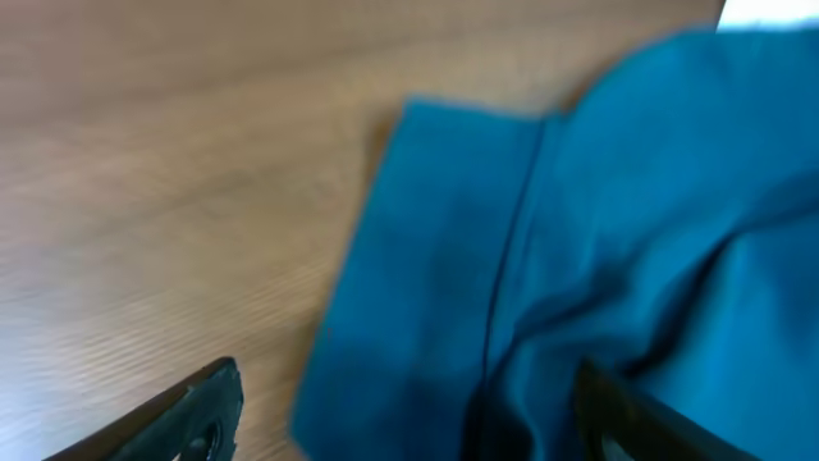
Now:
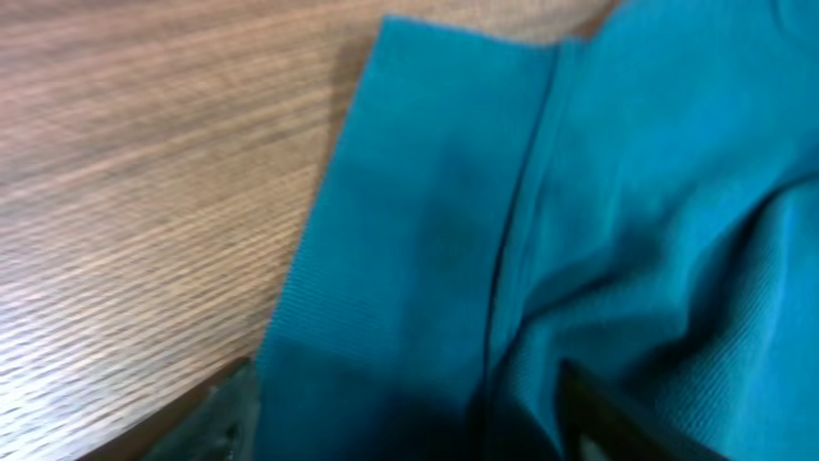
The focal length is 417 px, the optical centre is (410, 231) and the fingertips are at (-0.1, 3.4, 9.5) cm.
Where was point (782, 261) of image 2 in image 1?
[731, 295]
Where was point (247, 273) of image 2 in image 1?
[298, 294]
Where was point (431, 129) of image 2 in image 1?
[441, 184]
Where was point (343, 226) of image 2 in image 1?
[372, 258]
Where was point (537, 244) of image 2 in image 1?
[525, 279]
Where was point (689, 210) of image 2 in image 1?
[653, 251]
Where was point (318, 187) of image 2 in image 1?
[353, 229]
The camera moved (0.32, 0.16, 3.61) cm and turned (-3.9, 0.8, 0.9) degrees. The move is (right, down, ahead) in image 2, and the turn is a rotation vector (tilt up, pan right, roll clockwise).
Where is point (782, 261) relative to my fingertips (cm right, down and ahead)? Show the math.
Same point in image 1: (731, 295)
Lens distortion: small
Without the rotation = (731, 295) rotated by (3.9, -0.8, -0.9) degrees = (720, 261)
Shift in x = 720 − 782 = -62 px
Pixels from centre = 720 − 410 = 310 px
Depth = (focal length × move right − pixels from centre × move ahead) ÷ shift = (417 × 0.32 − 310 × 3.61) ÷ (-62) = (133.44 − 1119.1) ÷ (-62) = -985.66 ÷ (-62) = 15.9 cm
Right of the camera ≈ 14.4 cm
Down from the camera ≈ 1.2 cm
From the fingertips = (right, down, depth) − fingertips = (14.4, 1.2, 15.9) − (-0.1, 3.4, 9.5) = (14.5, -2.2, 6.4) cm
Between the fingers? no
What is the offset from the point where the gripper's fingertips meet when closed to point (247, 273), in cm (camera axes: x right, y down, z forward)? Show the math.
Same point in image 1: (298, 294)
Lens distortion: small
Without the rotation = (298, 294) rotated by (3.9, -0.8, -0.9) degrees = (293, 267)
Shift in x = 293 − 247 = 46 px
Pixels from centre = 293 − 410 = -117 px
Depth = (focal length × move right − pixels from centre × move ahead) ÷ shift = (417 × 0.32 − (-117) × 3.61) ÷ 46 = (133.44 − (-422.37)) ÷ 46 = 555.81 ÷ 46 = 12.1 cm
Right of the camera = (x − centre x) × depth ÷ focal length = (247 − 410) × 12.1 ÷ 417 = -4.7 cm
Down from the camera = (y − centre y) × depth ÷ focal length = (273 − 231) × 12.1 ÷ 417 = 1.2 cm
From the fingertips = (right, down, depth) − fingertips = (-4.7, 1.2, 12.1) − (-0.1, 3.4, 9.5) = (-4.6, -2.2, 2.6) cm
Between the fingers? no
